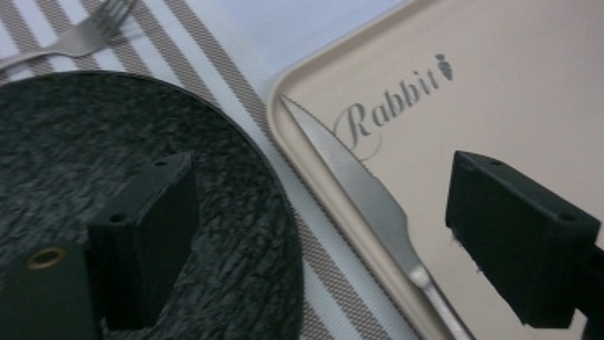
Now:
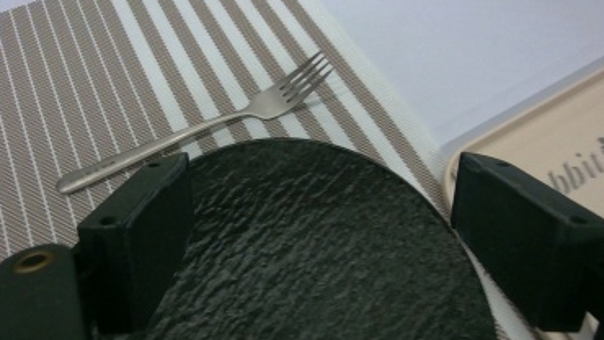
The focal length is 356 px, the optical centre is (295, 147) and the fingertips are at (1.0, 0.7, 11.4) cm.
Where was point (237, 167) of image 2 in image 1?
[21, 107]
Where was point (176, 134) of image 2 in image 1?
out of view
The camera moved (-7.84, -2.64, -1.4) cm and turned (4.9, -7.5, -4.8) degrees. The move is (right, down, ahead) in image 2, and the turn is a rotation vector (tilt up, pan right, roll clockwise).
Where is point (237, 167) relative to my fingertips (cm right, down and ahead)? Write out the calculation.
Match in image 1: (21, 107)
Lens distortion: small
Without the rotation = (21, 107) rotated by (-4.9, 7.5, 4.8) degrees = (93, 121)
Disparity in x = 93 − 237 = -144 px
Pixels from centre = 93 − 295 = -202 px
Depth = (focal length × move right − pixels from centre × move ahead) / disparity = (356 × (-7.84) − (-202) × (-1.4)) / (-144) = (-2791.04 − 282.8) / (-144) = -3073.84 / (-144) = 21.3 cm
Right of the camera = (x − centre x) × depth / focal length = (237 − 295) × 21.3 / 356 = -3.5 cm
Down from the camera = (y − centre y) × depth / focal length = (167 − 147) × 21.3 / 356 = 1.2 cm
From the fingertips = (right, down, depth) − fingertips = (-3.5, 1.2, 21.3) − (1.0, 0.7, 11.4) = (-4.5, 0.5, 9.9) cm
If I closed now, would that point be between the fingertips? no
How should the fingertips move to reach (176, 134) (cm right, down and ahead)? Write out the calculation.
Match in image 1: out of view, so can't triangulate
Depth ≈ 23.7 cm
Right of the camera = (x − centre x) × depth / focal length = (176 − 295) × 23.7 / 356 = -7.9 cm
Down from the camera = (y − centre y) × depth / focal length = (134 − 147) × 23.7 / 356 = -0.9 cm
From the fingertips = (right, down, depth) − fingertips = (-7.9, -0.9, 23.7) − (1.0, 0.7, 11.4) = (-8.9, -1.6, 12.3) cm
If I closed now, would that point be between the fingertips? no
